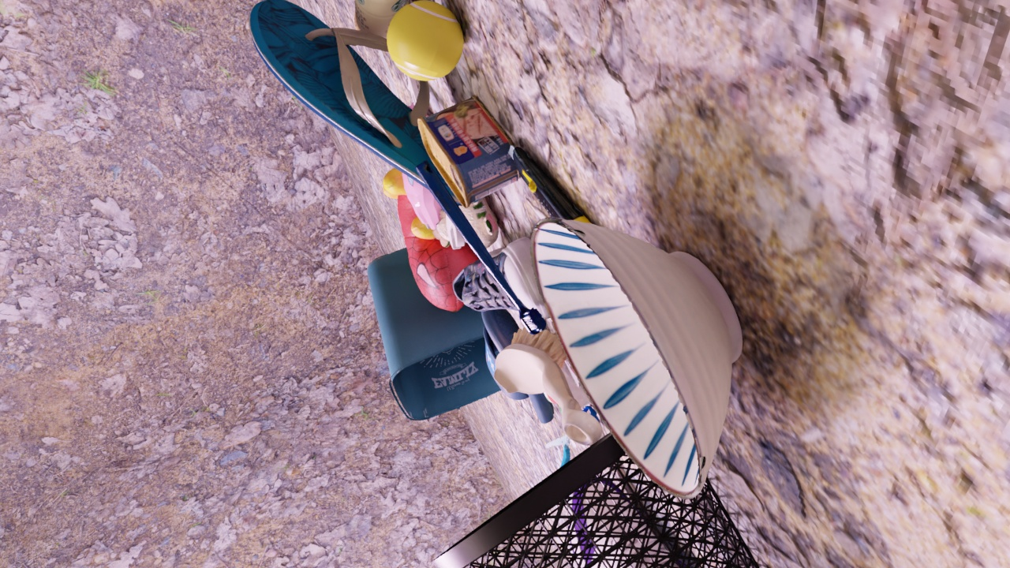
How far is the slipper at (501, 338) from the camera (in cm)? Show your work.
Edges: (492, 310), (542, 423)
True size across the line of sight ≈ 15.7 cm
Apparent size = √((542 - 492)² + (423 - 310)²) = 124 px
Focal length ≈ 720 px
Depth = focal length · true size / apparent size = 720 · 15.7 / 124 = 91.2 cm
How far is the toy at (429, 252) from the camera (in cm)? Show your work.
Edges: (392, 169), (457, 310)
True size across the line of sight ≈ 21.9 cm
Apparent size = √((457 - 392)² + (310 - 169)²) = 155 px
Depth = focal length · true size / apparent size = 720 · 21.9 / 155 = 101.7 cm
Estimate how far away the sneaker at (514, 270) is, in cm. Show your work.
Edges: (453, 286), (538, 286)
True size across the line of sight ≈ 9.1 cm
Apparent size = 538 - 453 = 85 px
Depth = focal length · true size / apparent size = 720 · 9.1 / 85 = 77.1 cm
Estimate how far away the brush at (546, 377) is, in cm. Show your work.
Edges: (497, 354), (603, 434)
True size across the line of sight ≈ 11.3 cm
Apparent size = √((603 - 497)² + (434 - 354)²) = 133 px
Depth = focal length · true size / apparent size = 720 · 11.3 / 133 = 61.2 cm
